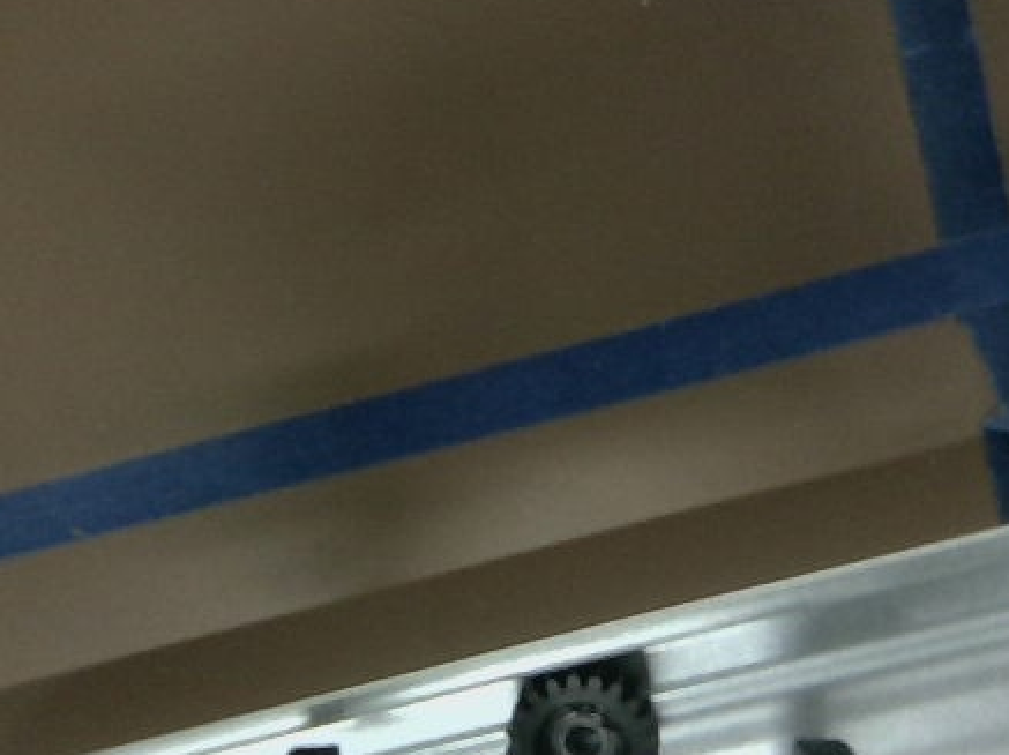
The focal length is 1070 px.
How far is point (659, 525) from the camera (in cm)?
15.7
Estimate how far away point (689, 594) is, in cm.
15.8
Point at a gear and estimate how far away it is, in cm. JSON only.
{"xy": [585, 737], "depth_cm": 15.2}
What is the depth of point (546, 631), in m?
0.16
